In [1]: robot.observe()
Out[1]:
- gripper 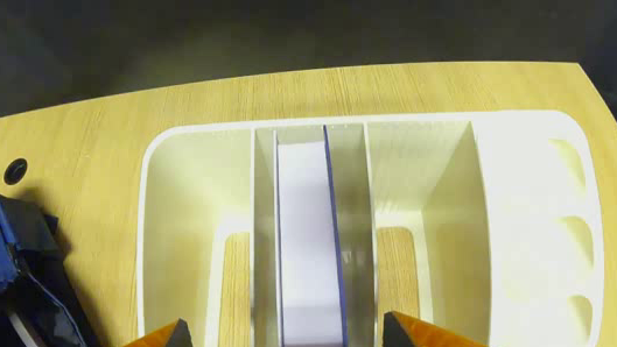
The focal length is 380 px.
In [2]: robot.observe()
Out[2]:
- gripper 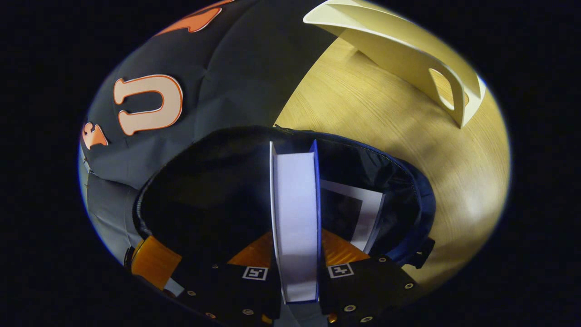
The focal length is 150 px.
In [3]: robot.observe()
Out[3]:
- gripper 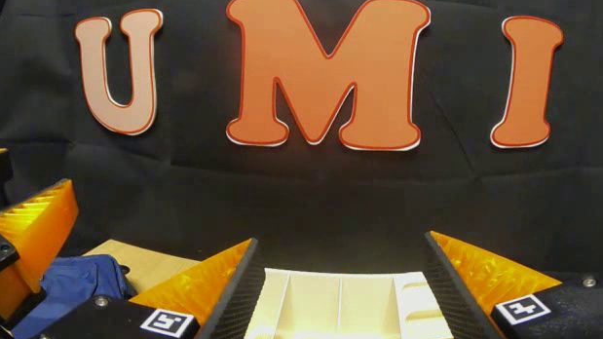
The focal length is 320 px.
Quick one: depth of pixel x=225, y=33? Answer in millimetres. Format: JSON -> {"answer_mm": 484}
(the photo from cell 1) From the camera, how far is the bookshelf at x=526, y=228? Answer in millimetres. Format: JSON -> {"answer_mm": 227}
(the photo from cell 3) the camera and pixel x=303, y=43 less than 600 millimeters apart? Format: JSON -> {"answer": true}
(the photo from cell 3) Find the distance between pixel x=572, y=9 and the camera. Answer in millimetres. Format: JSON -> {"answer_mm": 363}
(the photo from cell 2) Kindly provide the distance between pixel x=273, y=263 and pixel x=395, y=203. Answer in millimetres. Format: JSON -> {"answer_mm": 170}
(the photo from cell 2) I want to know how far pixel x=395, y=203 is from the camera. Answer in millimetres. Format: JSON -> {"answer_mm": 152}
